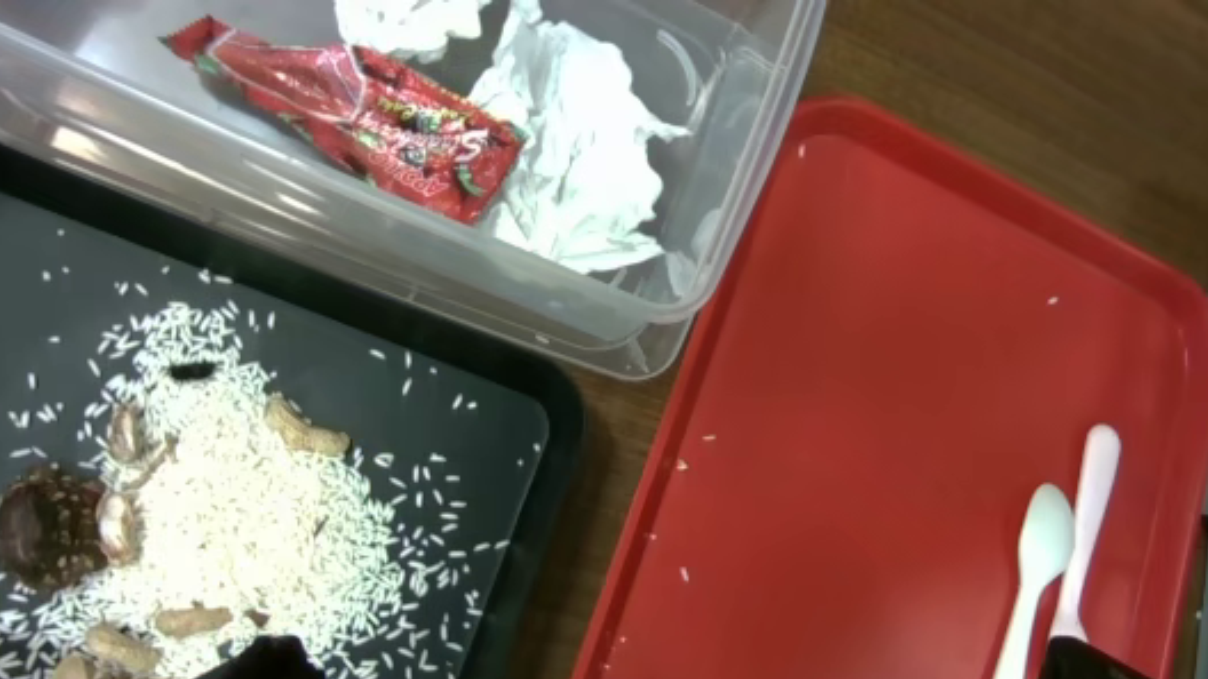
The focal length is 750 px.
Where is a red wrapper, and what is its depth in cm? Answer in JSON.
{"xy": [392, 126], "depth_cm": 30.1}
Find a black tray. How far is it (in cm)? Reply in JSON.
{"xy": [35, 220], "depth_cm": 28.0}
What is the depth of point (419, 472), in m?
0.308
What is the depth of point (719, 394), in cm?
34.8
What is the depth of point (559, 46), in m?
0.328
